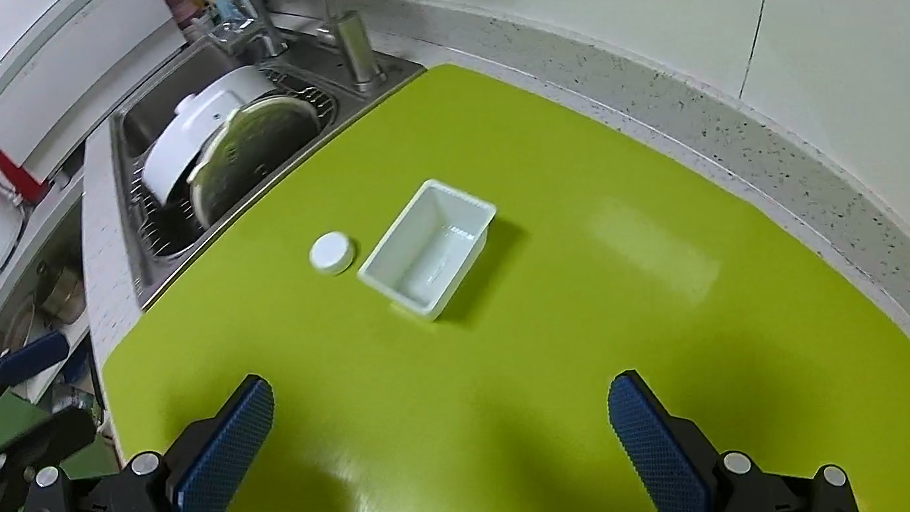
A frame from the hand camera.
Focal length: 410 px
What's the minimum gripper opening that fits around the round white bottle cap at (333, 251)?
35 mm.
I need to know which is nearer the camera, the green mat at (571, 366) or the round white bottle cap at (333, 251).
The green mat.
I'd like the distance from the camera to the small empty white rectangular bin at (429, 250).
281 mm.
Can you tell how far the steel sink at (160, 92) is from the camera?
745 mm.
